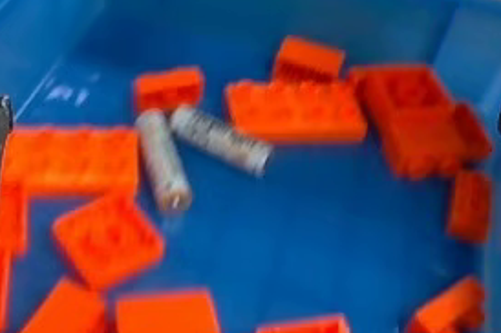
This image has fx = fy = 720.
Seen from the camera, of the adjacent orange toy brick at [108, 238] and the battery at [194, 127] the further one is the battery.
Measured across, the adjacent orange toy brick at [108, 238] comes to 3.2 centimetres.
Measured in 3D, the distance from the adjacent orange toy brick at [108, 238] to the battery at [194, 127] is 6.7 centimetres.
